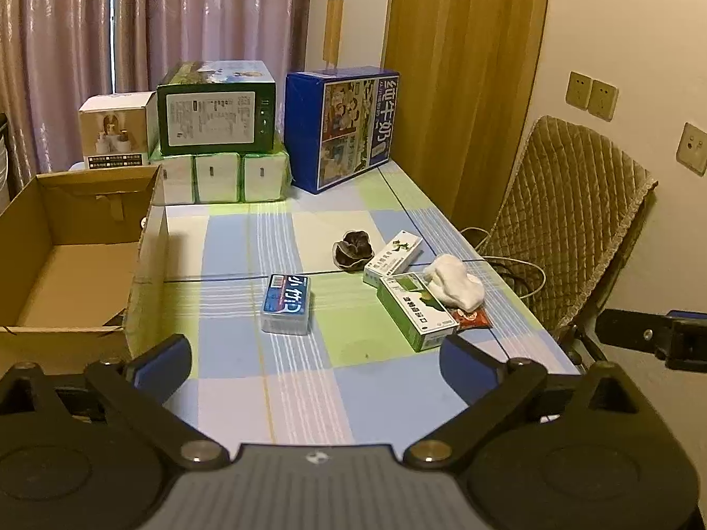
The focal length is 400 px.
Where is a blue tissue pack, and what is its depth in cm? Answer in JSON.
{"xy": [286, 302], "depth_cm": 46.4}
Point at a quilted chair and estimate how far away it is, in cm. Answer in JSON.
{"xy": [569, 215], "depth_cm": 84.6}
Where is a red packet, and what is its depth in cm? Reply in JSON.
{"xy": [472, 317], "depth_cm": 48.2}
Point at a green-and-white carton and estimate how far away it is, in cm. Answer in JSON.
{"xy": [415, 310], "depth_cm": 46.6}
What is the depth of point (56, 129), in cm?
143.3
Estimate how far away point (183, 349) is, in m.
0.127
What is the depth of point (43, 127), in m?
1.393
